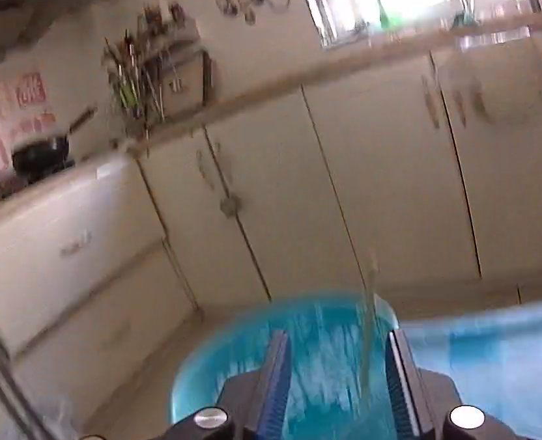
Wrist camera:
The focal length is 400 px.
Between the surface at (x=521, y=198) and the surface at (x=148, y=139), the lens is nearest to the surface at (x=521, y=198).
Looking through the camera, the surface at (x=339, y=86) is about 105.5 cm away.
Depth-wise, of the surface at (x=445, y=110) and the surface at (x=75, y=24), the nearer is the surface at (x=445, y=110).
The distance from the camera to the surface at (x=427, y=294) is 118.1 cm.
In this image, the depth of the surface at (x=367, y=115) is roughly 105.0 cm.
Measured in 3D, the distance from the surface at (x=445, y=110) to the surface at (x=75, y=24) is 195.9 cm.
